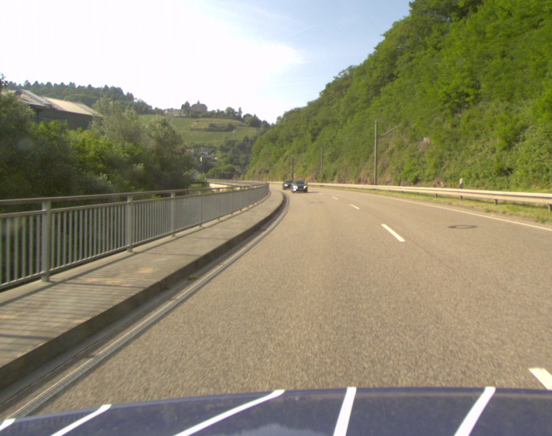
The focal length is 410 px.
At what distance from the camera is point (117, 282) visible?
23.8ft

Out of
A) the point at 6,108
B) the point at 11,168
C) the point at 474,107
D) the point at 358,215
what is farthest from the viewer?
the point at 474,107

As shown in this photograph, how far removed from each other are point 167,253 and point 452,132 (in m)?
39.8

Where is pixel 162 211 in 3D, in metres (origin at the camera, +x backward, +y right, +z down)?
(-10.52, -2.57, -0.19)

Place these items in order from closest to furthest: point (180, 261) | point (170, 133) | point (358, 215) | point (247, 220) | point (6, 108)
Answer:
point (180, 261) → point (247, 220) → point (358, 215) → point (6, 108) → point (170, 133)

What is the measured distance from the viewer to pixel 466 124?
124 feet

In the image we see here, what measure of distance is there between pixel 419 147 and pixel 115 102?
45.5 m

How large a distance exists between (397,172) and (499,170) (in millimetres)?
25998

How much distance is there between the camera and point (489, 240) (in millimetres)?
9051

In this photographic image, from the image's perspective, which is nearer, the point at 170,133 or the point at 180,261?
the point at 180,261

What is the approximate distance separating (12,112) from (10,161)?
312 centimetres

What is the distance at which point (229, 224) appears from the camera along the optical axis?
15422mm

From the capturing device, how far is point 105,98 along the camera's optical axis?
65976 millimetres

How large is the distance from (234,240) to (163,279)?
4192 mm

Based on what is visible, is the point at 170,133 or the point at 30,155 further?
the point at 170,133

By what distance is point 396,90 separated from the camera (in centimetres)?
6592

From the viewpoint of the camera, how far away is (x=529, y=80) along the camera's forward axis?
3157cm

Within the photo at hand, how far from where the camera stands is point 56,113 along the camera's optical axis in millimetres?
87732

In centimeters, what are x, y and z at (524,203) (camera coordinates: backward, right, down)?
(-1349, 909, -49)

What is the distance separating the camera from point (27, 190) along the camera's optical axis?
28413mm

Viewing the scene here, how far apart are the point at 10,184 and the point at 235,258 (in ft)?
76.8

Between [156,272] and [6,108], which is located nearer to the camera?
[156,272]

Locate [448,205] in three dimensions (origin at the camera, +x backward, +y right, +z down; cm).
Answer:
(-1914, 868, -57)
